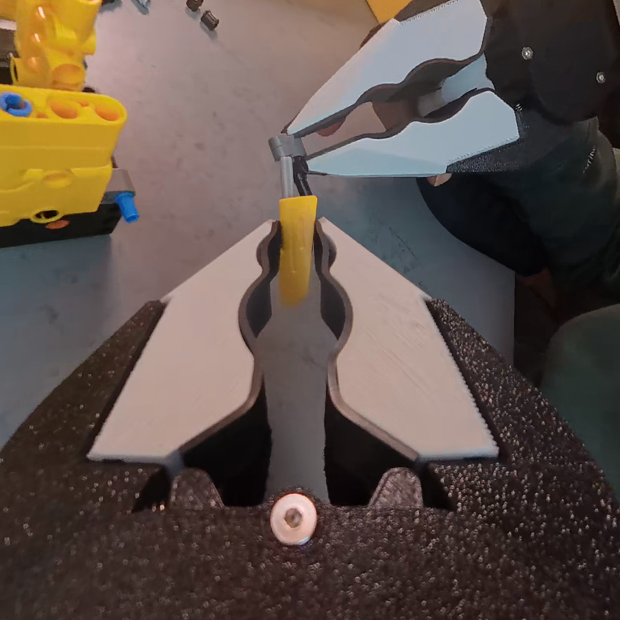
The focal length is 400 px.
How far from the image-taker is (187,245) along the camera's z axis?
0.540 feet

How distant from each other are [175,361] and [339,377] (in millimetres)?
33

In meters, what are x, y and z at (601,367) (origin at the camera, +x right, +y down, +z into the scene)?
(0.182, 0.033, 0.260)

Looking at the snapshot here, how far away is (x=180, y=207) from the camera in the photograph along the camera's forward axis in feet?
0.550

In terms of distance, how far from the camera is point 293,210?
5.45 inches

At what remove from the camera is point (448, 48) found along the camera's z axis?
0.514 ft

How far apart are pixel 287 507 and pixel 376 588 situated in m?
0.014

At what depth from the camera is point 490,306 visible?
314 millimetres

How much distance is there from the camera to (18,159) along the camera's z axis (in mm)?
77

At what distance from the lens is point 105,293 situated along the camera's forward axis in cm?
13.9

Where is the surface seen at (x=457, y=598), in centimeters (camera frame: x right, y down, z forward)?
(1.6, 3.2, 5.0)

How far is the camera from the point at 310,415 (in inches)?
7.03

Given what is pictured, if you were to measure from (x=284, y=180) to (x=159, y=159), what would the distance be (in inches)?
2.54

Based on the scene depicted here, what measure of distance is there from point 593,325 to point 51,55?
0.331 meters

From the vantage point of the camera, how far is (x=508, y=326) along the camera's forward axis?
12.65 inches

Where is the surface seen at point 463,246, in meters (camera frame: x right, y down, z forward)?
(0.123, -0.055, 0.321)
